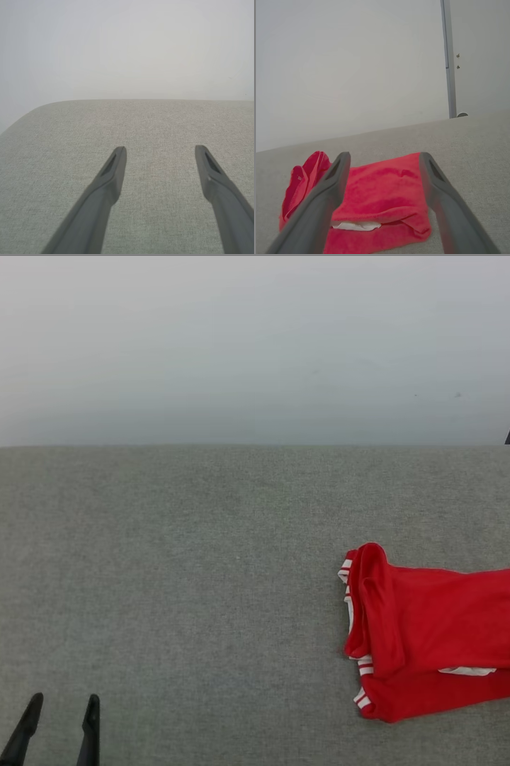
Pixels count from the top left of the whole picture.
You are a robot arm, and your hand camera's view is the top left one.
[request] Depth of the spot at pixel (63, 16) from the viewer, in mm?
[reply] I'd estimate 571 millimeters.
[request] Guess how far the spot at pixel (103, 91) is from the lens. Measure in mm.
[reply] I'd say 695 millimeters.
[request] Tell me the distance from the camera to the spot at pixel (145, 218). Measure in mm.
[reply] Maybe 201 millimeters.
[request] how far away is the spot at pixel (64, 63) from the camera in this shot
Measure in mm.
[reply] 657 millimeters from the camera.
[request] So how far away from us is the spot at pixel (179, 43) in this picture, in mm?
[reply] About 562 millimeters.
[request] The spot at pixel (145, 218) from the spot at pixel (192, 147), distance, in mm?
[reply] Roughly 136 millimeters.
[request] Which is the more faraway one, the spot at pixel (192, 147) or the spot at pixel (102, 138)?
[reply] The spot at pixel (102, 138), I'd say.
